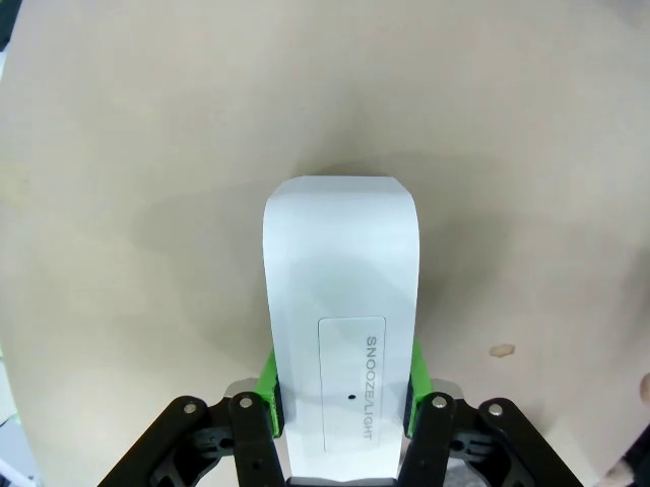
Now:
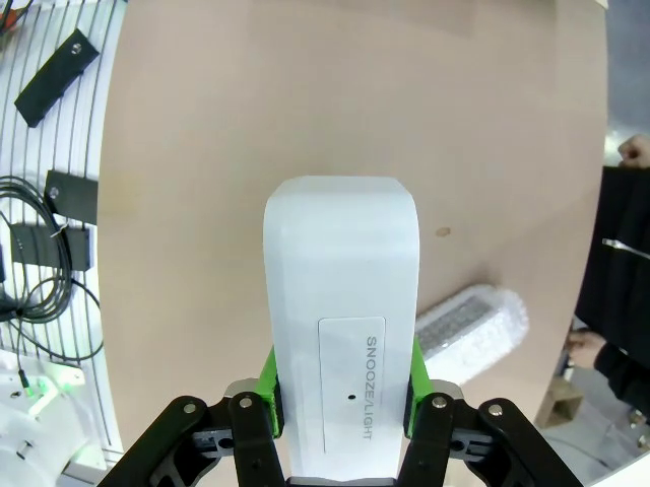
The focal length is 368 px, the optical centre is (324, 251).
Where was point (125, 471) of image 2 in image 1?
on the gripper
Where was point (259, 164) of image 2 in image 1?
[194, 165]
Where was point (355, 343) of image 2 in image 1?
moved
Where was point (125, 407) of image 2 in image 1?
[27, 421]
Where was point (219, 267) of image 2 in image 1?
[120, 315]
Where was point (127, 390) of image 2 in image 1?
[27, 407]
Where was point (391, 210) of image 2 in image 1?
moved
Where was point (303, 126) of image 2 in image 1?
[289, 105]
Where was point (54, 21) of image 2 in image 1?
out of view
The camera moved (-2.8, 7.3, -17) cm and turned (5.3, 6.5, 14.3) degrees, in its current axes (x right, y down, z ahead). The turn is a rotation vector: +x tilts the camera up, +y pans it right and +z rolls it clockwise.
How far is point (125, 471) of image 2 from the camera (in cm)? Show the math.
Match in image 1: it moves with the camera, so can't triangulate
Depth ≈ 7.0 cm
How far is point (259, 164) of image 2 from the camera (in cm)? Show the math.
Match in image 1: (194, 165)
Lens distortion: too large to triangulate
Depth ≈ 33.2 cm
